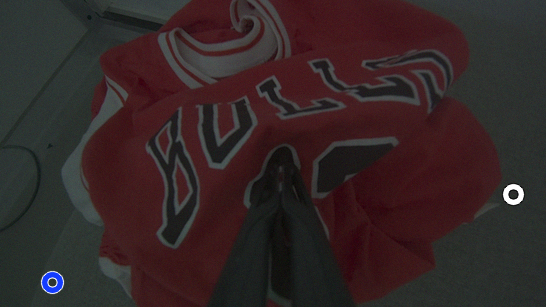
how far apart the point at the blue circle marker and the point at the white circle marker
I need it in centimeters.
35.9 cm or so.
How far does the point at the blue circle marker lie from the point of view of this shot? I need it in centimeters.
The camera is 17.5 cm from the point at the blue circle marker.
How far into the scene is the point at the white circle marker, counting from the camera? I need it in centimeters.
Depth: 16.4 cm.
